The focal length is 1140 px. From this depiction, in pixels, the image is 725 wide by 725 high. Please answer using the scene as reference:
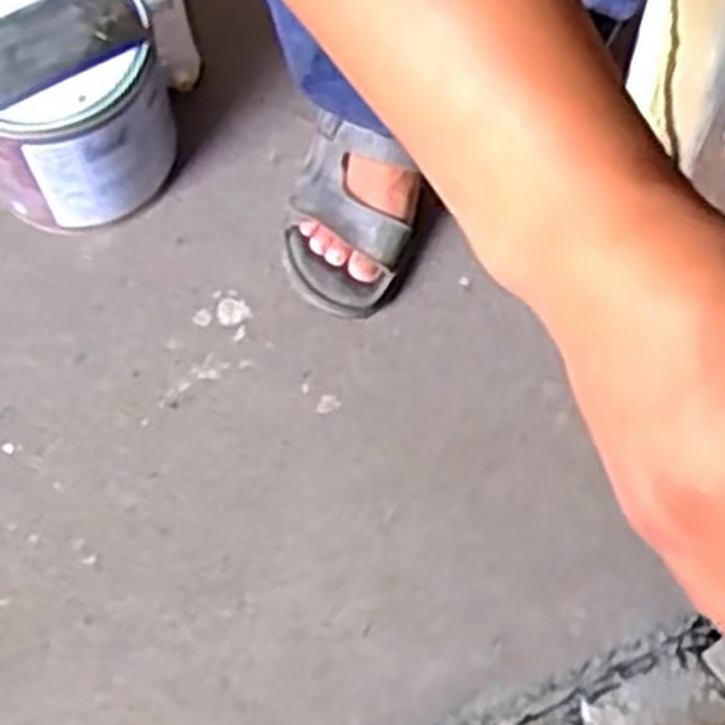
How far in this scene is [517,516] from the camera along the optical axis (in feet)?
2.816

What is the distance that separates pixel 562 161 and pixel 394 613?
0.601 m

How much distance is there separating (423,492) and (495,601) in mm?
95

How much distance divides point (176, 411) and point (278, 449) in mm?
83

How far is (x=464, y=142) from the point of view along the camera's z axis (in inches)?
11.45

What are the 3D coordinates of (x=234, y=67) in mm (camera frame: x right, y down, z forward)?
(-112, -258, 983)

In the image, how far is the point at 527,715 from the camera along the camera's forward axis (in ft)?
2.839

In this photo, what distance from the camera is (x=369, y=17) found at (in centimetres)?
28.6

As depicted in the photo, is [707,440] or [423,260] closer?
[707,440]

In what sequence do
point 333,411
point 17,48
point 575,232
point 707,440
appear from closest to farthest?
point 707,440 → point 575,232 → point 17,48 → point 333,411

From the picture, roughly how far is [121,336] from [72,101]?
0.655 ft

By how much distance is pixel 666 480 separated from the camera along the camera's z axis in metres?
0.268

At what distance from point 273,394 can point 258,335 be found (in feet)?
0.167

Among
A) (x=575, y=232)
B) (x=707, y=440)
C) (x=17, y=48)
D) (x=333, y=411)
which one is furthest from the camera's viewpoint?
(x=333, y=411)

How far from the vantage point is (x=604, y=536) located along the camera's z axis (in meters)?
0.846

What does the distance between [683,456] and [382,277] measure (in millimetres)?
636

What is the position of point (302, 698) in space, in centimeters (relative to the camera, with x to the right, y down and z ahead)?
(-4.1, 23.3, 81.5)

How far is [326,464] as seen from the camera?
871 millimetres

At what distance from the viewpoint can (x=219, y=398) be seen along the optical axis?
87.7 cm

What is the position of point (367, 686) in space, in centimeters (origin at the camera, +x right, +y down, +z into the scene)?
(0.4, 22.6, 81.8)

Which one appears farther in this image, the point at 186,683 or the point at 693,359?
the point at 186,683

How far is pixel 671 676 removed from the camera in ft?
2.877
